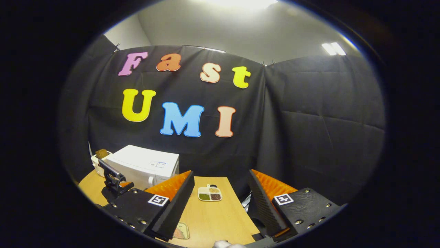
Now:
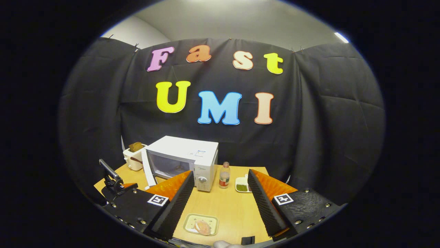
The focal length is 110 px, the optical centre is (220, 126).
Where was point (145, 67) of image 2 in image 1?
[117, 71]
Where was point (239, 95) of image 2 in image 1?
[201, 109]
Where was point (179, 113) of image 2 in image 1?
[142, 122]
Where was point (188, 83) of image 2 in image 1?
[154, 93]
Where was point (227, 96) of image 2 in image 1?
[190, 109]
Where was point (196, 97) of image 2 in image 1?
[160, 108]
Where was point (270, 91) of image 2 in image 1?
[233, 105]
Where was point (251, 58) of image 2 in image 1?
[219, 71]
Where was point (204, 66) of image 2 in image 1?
[171, 76]
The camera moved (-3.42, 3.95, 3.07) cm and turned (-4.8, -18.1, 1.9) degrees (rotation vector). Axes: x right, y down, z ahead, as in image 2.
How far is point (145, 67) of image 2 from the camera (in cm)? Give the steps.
In image 1: (117, 71)
Lens distortion: too large to triangulate
Estimated depth ≈ 77.5 cm
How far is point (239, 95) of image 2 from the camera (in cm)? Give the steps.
In image 1: (201, 109)
Lens distortion: too large to triangulate
Estimated depth ≈ 87.2 cm
